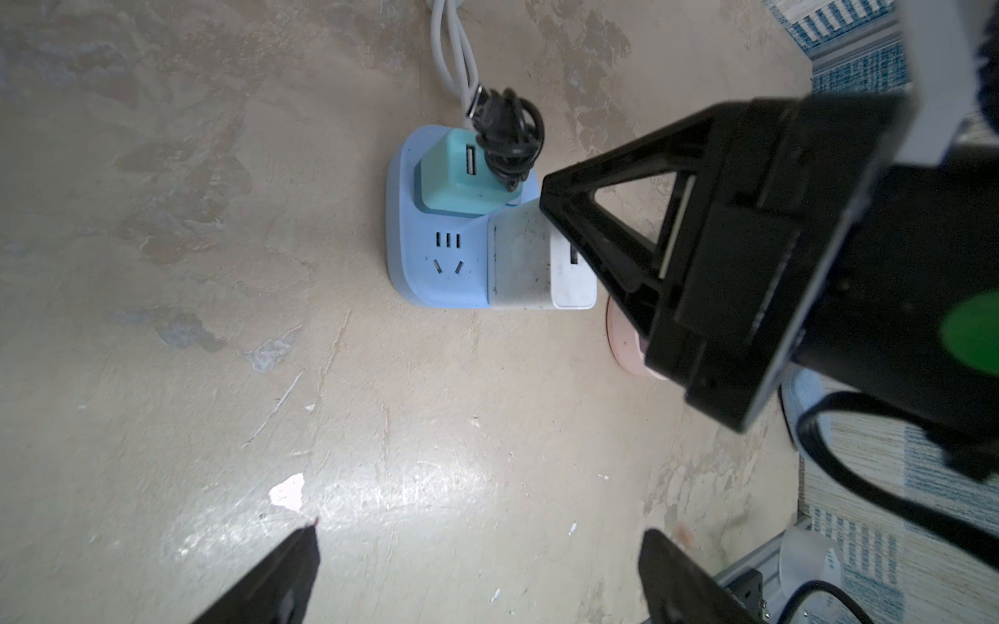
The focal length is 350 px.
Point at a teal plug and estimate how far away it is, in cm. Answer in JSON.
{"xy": [453, 178], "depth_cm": 16.2}
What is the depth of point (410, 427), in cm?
22.0
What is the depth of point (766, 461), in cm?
51.8
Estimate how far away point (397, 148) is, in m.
0.201
